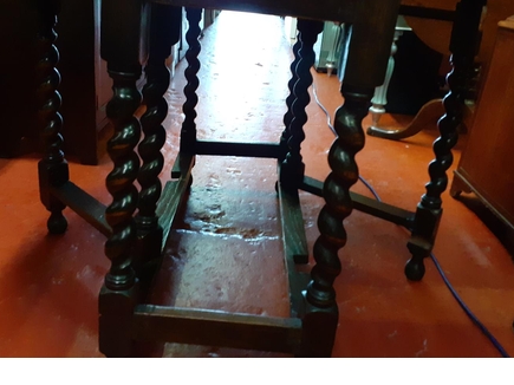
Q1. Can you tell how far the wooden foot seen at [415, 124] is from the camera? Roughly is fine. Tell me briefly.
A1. Depth: 2.1 m.

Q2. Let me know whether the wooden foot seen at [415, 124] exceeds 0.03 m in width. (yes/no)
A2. yes

